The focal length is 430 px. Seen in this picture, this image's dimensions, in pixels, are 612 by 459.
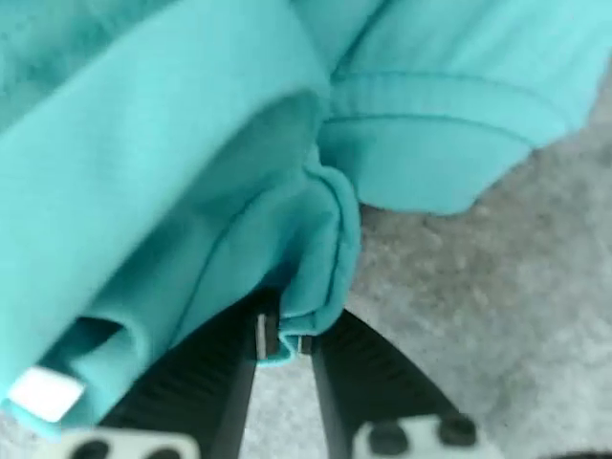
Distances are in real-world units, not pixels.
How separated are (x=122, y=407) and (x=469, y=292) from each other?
0.10 metres

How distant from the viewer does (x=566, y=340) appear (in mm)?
141

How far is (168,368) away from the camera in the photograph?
9.5 centimetres

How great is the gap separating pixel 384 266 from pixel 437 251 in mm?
15

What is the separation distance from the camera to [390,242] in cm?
11.6

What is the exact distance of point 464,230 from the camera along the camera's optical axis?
115mm

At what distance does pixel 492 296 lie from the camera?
129 millimetres

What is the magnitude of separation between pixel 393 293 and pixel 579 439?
104 millimetres

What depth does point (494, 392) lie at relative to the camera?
5.99 inches

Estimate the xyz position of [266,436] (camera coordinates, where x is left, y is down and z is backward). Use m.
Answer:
(0.012, 0.079, -0.165)

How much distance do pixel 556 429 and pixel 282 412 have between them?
10.0 centimetres

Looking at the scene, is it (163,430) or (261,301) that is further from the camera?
(261,301)

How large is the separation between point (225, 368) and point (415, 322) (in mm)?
64

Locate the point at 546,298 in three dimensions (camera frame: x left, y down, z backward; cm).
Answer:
(-7.4, 2.2, -13.1)

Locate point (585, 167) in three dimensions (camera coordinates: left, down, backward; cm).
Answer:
(-7.0, -1.4, -10.6)

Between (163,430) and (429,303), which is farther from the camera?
(429,303)

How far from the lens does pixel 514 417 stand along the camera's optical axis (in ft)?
0.52

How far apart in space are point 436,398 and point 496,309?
0.06m

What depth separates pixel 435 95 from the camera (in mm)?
86

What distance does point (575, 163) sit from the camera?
4.14 inches
